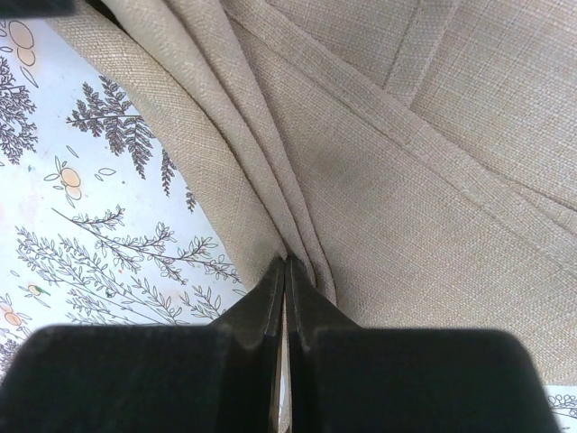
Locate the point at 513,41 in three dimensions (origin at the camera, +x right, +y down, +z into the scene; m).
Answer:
(0.066, -0.053, 0.103)

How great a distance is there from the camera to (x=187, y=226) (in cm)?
16.3

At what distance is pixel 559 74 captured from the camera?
0.342 ft

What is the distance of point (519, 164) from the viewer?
4.63 inches

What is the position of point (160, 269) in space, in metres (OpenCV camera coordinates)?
(-0.065, 0.025, 0.180)

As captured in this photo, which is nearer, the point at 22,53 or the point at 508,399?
the point at 508,399

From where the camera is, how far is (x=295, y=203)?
0.133 meters

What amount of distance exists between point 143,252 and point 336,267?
98 millimetres

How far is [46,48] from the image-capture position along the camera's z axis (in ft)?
0.458

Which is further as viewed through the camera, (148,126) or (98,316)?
(98,316)

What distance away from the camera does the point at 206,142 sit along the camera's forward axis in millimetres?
124

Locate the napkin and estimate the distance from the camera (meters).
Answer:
(433, 135), 0.115 meters

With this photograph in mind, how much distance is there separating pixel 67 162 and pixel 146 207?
43mm

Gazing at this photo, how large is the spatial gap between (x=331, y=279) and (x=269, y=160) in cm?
5.5

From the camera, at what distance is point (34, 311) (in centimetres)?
22.4

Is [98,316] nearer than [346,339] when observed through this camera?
No

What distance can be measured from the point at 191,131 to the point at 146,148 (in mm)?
38

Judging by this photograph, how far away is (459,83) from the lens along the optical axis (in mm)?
111
